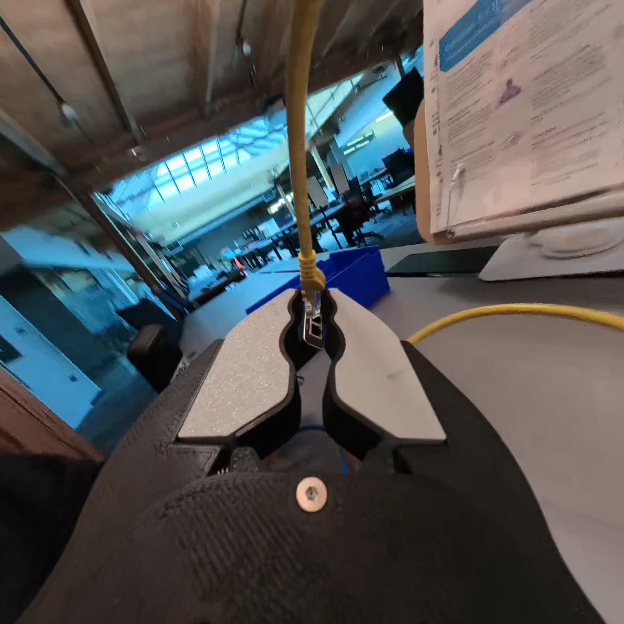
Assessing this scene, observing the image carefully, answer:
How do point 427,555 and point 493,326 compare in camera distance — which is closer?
point 427,555

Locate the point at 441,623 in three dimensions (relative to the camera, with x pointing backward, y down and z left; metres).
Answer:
(-0.037, 0.044, -0.018)

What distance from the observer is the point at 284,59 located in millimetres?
4783

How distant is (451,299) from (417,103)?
179.0cm

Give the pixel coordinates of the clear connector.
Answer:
(312, 320)

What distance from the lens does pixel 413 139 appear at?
182.9 cm

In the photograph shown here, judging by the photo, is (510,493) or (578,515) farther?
(578,515)

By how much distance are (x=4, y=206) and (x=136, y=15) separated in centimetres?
335.4

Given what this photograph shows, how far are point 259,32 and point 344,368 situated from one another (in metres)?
5.767

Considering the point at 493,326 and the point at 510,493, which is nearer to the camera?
the point at 510,493

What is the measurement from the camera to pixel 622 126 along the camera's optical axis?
241 mm

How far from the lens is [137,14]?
2.749 m

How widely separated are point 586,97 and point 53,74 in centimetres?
465.7

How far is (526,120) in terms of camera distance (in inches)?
11.86

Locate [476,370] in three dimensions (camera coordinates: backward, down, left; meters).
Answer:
(-0.290, 0.064, -0.183)

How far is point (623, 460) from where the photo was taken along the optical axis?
0.570 ft

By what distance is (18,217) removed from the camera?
3.999 m

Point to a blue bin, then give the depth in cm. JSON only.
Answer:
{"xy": [351, 273], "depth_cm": 51.6}

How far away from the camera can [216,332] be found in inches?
37.80
